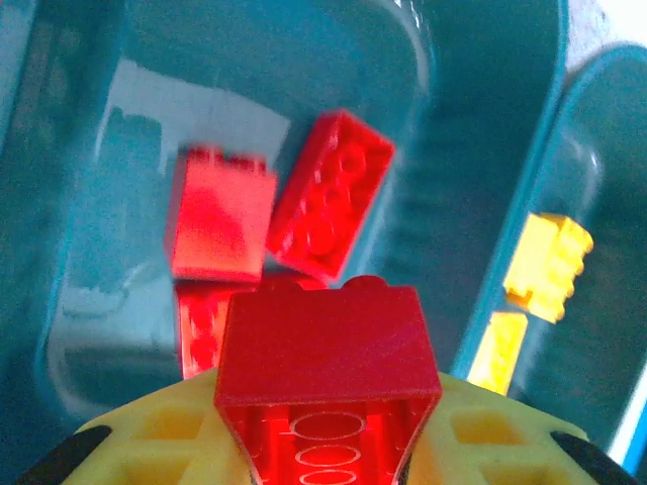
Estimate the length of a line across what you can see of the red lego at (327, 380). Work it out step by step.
True span ≈ 3.3 cm
Opposite edges: (217, 380), (439, 380)
Span in pixels = 439 − 217 = 222 px
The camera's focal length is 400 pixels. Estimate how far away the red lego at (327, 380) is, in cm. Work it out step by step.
Depth = focal length × true span / span in pixels = 400 × 3.3 / 222 = 5.9 cm
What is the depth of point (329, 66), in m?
0.174
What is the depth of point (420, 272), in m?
0.182
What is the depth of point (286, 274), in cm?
17.7
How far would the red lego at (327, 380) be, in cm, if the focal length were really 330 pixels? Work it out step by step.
Depth = focal length × true span / span in pixels = 330 × 3.3 / 222 = 4.9 cm
